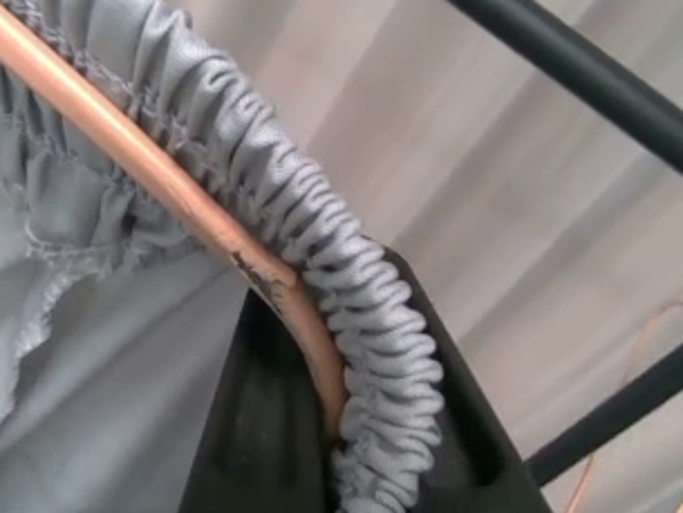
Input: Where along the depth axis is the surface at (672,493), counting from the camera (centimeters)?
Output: ~122.7 centimeters
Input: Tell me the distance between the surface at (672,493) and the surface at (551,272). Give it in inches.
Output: ~16.9 inches
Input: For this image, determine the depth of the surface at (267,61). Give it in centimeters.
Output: ~113.0 centimeters
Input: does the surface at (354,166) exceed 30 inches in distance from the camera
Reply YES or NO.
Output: YES
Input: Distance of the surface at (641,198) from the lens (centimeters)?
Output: ~107.2 centimeters
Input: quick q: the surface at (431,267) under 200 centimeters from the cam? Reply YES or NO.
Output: YES
